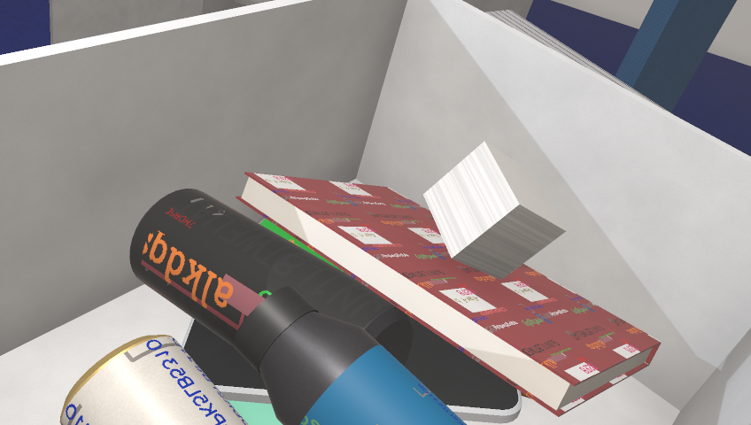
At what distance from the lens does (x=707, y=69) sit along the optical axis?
3.046 m

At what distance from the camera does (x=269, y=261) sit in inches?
11.92

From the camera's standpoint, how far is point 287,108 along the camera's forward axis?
44.2cm

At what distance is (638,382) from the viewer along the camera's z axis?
1.545ft

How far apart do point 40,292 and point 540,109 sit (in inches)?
12.03

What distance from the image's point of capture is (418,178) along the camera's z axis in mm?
529

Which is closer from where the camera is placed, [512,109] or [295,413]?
[295,413]

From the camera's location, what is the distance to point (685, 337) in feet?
1.442

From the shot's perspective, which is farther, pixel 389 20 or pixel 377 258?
pixel 389 20

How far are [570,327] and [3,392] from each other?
276 millimetres

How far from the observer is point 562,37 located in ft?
9.546

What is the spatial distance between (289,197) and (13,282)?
144 millimetres

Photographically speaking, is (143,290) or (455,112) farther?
(455,112)

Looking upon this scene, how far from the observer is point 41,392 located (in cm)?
35.8

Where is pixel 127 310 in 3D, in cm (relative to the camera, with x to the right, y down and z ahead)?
(-14.3, 5.7, 41.2)

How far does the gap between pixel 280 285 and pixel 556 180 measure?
0.758 feet

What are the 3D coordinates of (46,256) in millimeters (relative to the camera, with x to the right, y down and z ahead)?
(-163, 22, 354)
